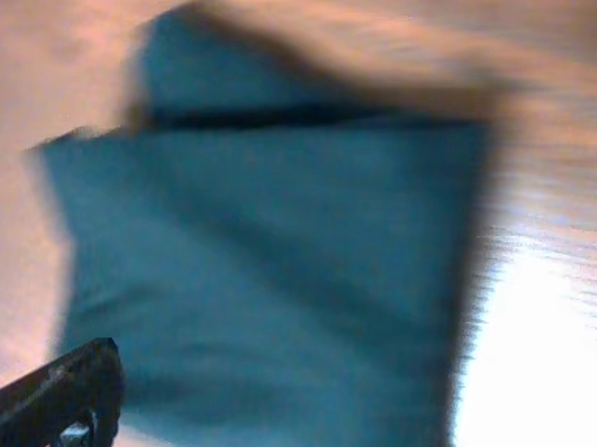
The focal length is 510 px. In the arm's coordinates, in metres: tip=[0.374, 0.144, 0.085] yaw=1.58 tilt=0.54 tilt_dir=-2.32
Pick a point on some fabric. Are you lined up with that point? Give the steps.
Fabric: at (268, 219)
Spot straight below the gripper: (473, 272)
Offset right in the picture ≈ -0.087 m
Offset up in the picture ≈ 0.015 m
Picture right, in the arm's axes = (cos(yaw), sin(yaw)) = (cos(1.58), sin(1.58)) = (-0.009, 1.000)
Picture up, in the arm's axes = (-sin(yaw), cos(yaw)) = (-1.000, -0.009)
Move = offset right × picture right + offset up × picture up = -0.087 × (-0.009, 1.000) + 0.015 × (-1.000, -0.009) = (-0.014, -0.087) m
Target = tip + move = (0.374, 0.144) + (-0.014, -0.087) = (0.360, 0.057) m
Distance to move = √((-0.014)² + (-0.087)²) = 0.088 m
Lined up (within 0.02 m)? 0.088 ≥ 0.02, so no
